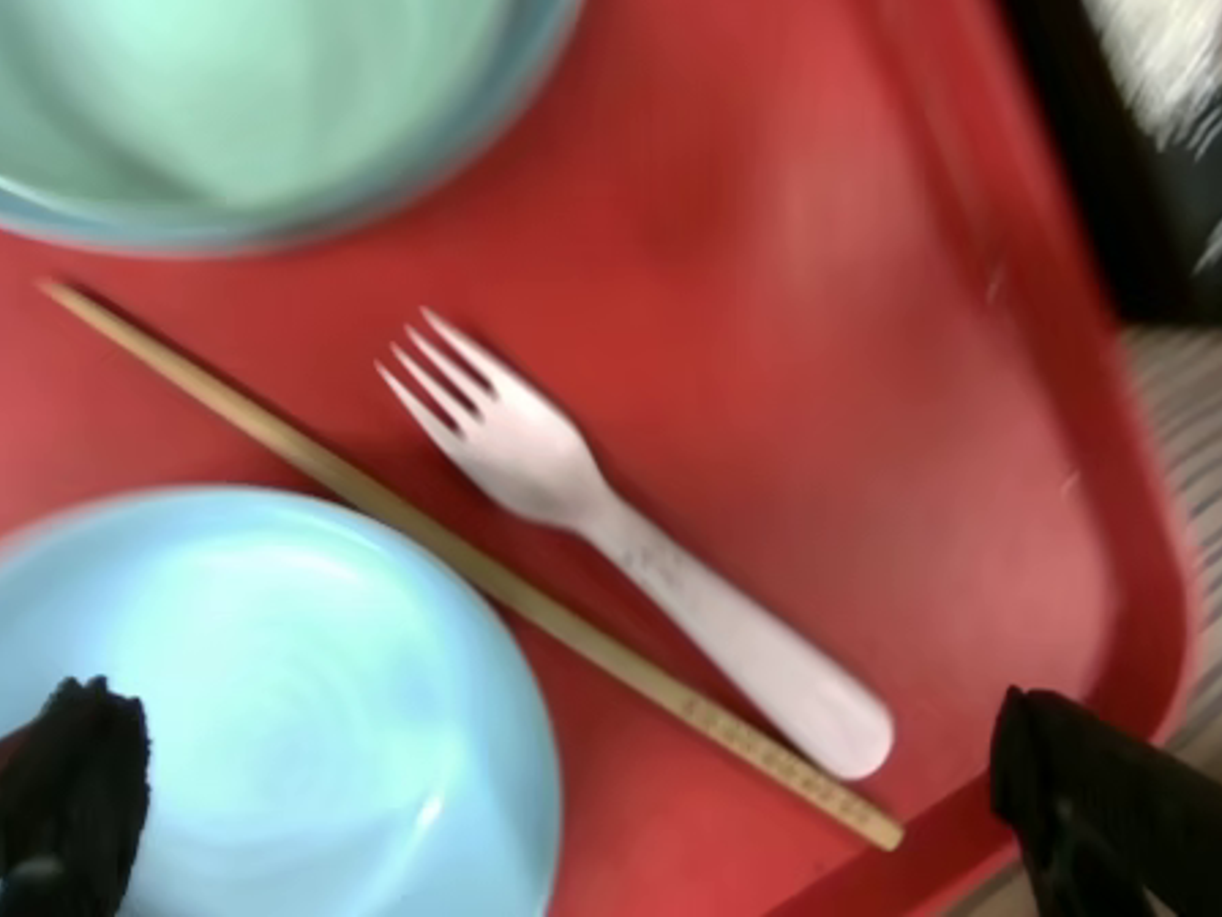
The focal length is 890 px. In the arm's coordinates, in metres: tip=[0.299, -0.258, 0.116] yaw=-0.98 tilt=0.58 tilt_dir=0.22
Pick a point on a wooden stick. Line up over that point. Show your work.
Wooden stick: at (481, 585)
Spot straight below the gripper: (466, 620)
Error right in the picture: about 0.004 m
Error up in the picture: about 0.007 m
Picture right, in the arm's axes = (cos(yaw), sin(yaw)) = (cos(-0.98), sin(-0.98)) = (0.557, -0.830)
Picture up, in the arm's axes = (-sin(yaw), cos(yaw)) = (0.830, 0.557)
Move = error right * picture right + error up * picture up = 0.004 * (0.557, -0.830) + 0.007 * (0.830, 0.557) = (0.008, 0.001) m
New position = tip + move = (0.299, -0.258) + (0.008, 0.001) = (0.307, -0.257) m
Distance to move = sqrt(0.008^2 + 0.001^2) = 0.008 m
Already lined up (within 0.02 m)? 0.008 < 0.02, so yes
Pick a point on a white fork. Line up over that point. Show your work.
White fork: at (631, 549)
Spot straight below the gripper: (466, 620)
Error right in the picture: about 0.039 m
Error up in the picture: about 0.015 m
Picture right, in the arm's axes = (cos(yaw), sin(yaw)) = (cos(-0.98), sin(-0.98)) = (0.557, -0.830)
Picture up, in the arm's axes = (-sin(yaw), cos(yaw)) = (0.830, 0.557)
Move = error right * picture right + error up * picture up = 0.039 * (0.557, -0.830) + 0.015 * (0.830, 0.557) = (0.034, -0.024) m
New position = tip + move = (0.299, -0.258) + (0.034, -0.024) = (0.333, -0.282) m
Distance to move = sqrt(0.034^2 + (-0.024)^2) = 0.042 m
Already lined up (within 0.02 m)? 0.042 >= 0.02, so no
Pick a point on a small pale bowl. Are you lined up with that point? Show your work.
Small pale bowl: at (225, 713)
Spot straight below the gripper: (466, 620)
Error right in the picture: about -0.050 m
Error up in the picture: about -0.021 m
Picture right, in the arm's axes = (cos(yaw), sin(yaw)) = (cos(-0.98), sin(-0.98)) = (0.557, -0.830)
Picture up, in the arm's axes = (-sin(yaw), cos(yaw)) = (0.830, 0.557)
Move = error right * picture right + error up * picture up = -0.050 * (0.557, -0.830) + (-0.021) * (0.830, 0.557) = (-0.045, 0.030) m
New position = tip + move = (0.299, -0.258) + (-0.045, 0.030) = (0.254, -0.228) m
Distance to move = sqrt((-0.045)^2 + 0.030^2) = 0.054 m
Lined up (within 0.02 m)? 0.054 >= 0.02, so no
